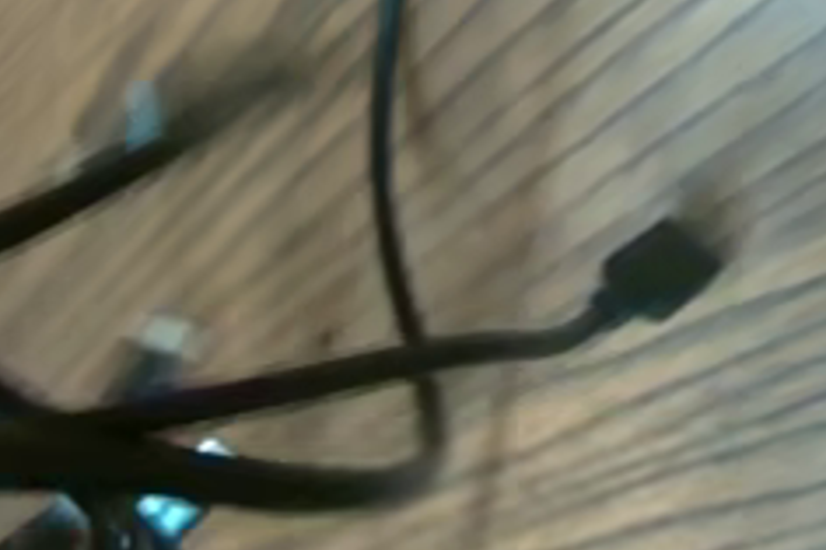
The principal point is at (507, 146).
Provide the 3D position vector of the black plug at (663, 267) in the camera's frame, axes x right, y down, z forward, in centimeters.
(3.0, 2.4, 22.2)

